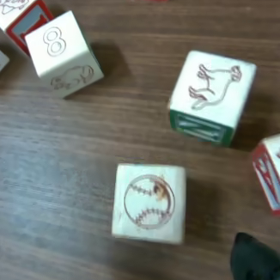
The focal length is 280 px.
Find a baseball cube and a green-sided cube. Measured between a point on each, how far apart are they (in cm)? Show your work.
Baseball cube: pixel (150, 203), depth ≈ 11.4 cm
Green-sided cube: pixel (210, 93), depth ≈ 12.0 cm
Gap in the image plane ≈ 5.4 cm
Depth gap = 12.0 - 11.4 = 0.6 cm
Distance = sqrt(gap in the image plane^2 + depth gap^2) = sqrt(5.4^2 + 0.6^2) = 5.4 cm
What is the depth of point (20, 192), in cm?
16.4
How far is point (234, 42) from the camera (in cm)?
15.6
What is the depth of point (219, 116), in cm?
11.6
